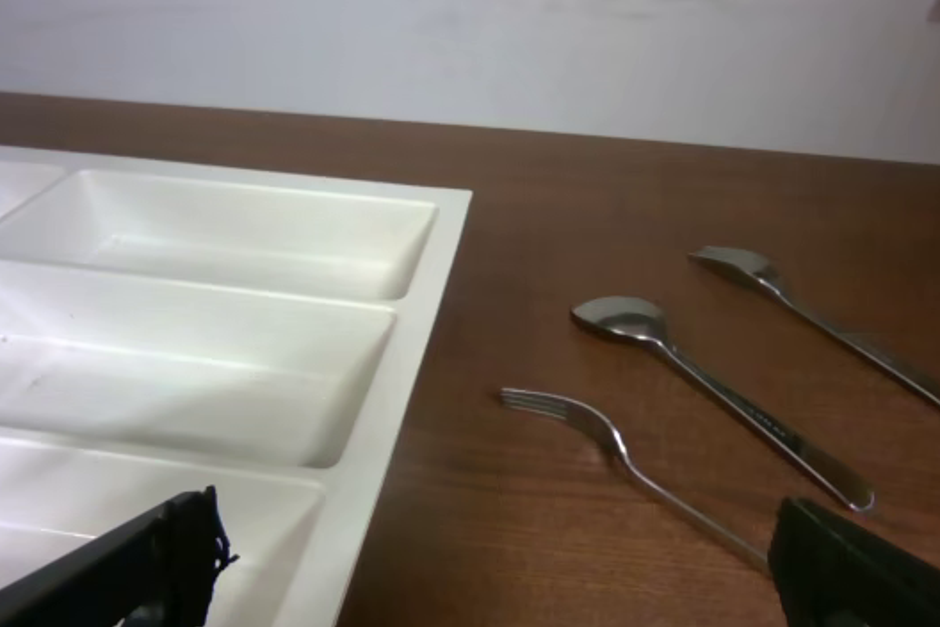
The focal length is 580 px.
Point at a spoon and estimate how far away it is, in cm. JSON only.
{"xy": [625, 319], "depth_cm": 35.2}
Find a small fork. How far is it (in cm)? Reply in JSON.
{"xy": [581, 417], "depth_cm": 30.5}
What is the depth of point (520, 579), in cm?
23.9
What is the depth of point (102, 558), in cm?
6.9
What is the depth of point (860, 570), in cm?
7.2
